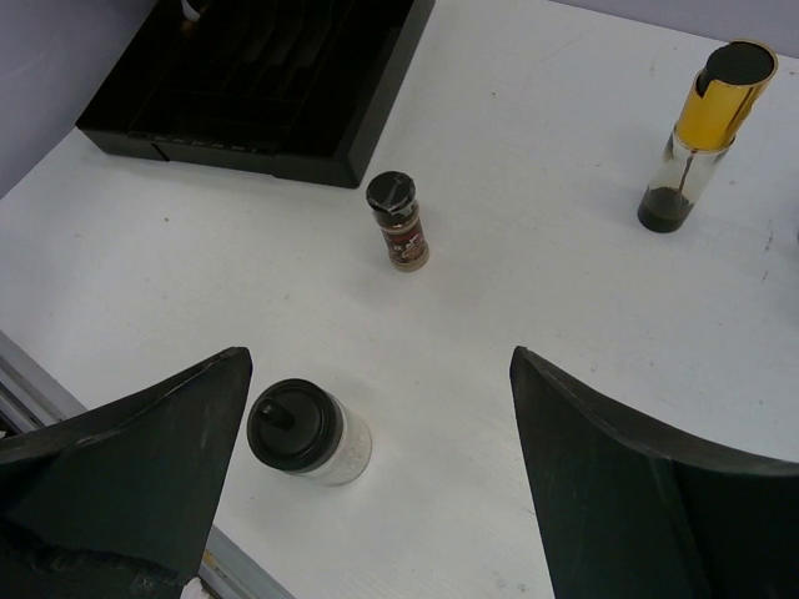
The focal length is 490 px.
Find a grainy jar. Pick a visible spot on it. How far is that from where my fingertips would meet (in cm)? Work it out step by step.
Where the fingertips would meet: at (378, 361), depth: about 14.9 cm
Grainy jar: at (303, 433), depth: about 32.2 cm
Forward = object depth - fingertip depth = 32.2 - 14.9 = 17.3 cm
Right of the fingertips: about -5.7 cm
Down from the fingertips: about 6.7 cm
Straight-line distance = sqrt(forward^2 + right^2 + down^2) = sqrt(17.3^2 + (-5.7)^2 + 6.7^2) = 19.4 cm
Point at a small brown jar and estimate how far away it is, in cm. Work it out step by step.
Position in the image: (392, 190)
Edges: (380, 225), (418, 217)
Apparent size = sqrt((418 - 380)^2 + (225 - 217)^2) = 39 px
Real size: about 3.3 cm
Distance from the camera = focal length * real size / apparent size = 490 * 3.3 / 39 = 41.5 cm
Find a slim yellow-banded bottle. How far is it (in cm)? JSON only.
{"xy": [737, 74], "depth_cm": 30.7}
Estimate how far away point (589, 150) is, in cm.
50.6
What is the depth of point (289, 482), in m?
0.421
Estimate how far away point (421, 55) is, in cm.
60.9
